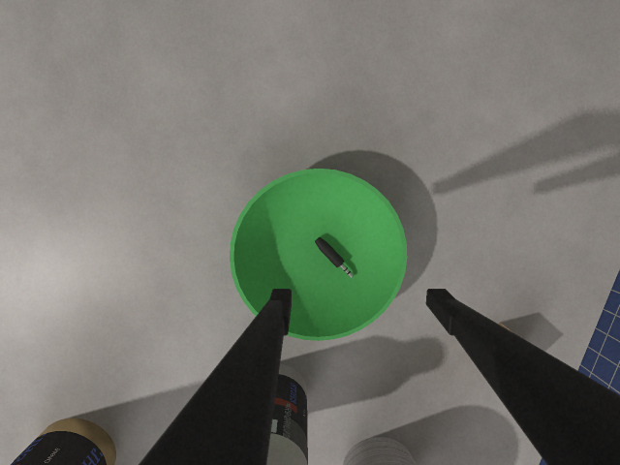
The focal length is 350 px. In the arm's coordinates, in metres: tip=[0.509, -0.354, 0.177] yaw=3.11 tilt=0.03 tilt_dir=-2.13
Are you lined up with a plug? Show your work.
Plug: pixel (332, 255)
Going straight down, the gripper lands at: (336, 243)
Offset right in the picture: about -0.004 m
Offset up in the picture: about -0.007 m
Picture right, in the arm's axes = (cos(yaw), sin(yaw)) = (cos(3.11), sin(3.11)) = (-1.000, 0.032)
Picture up, in the arm's axes = (-sin(yaw), cos(yaw)) = (-0.032, -1.000)
Move = offset right * picture right + offset up * picture up = -0.004 * (-1.000, 0.032) + (-0.007) * (-0.032, -1.000) = (0.004, 0.007) m
Target = tip + move = (0.509, -0.354) + (0.004, 0.007) = (0.513, -0.347) m
Length of the move = sqrt(0.004^2 + 0.007^2) = 0.008 m
Lined up (within 0.02 m)? 0.008 < 0.02, so yes
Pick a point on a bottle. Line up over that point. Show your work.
Bottle: pixel (289, 420)
Going straight down, the gripper lands at: (336, 243)
Offset right in the picture: about -0.036 m
Offset up in the picture: about -0.108 m
Picture right, in the arm's axes = (cos(yaw), sin(yaw)) = (cos(3.11), sin(3.11)) = (-1.000, 0.032)
Picture up, in the arm's axes = (-sin(yaw), cos(yaw)) = (-0.032, -1.000)
Move = offset right * picture right + offset up * picture up = -0.036 * (-1.000, 0.032) + (-0.108) * (-0.032, -1.000) = (0.039, 0.107) m
Target = tip + move = (0.509, -0.354) + (0.039, 0.107) = (0.548, -0.247) m
Length of the move = sqrt(0.039^2 + 0.107^2) = 0.114 m
Already lined up (within 0.02 m)? 0.114 >= 0.02, so no
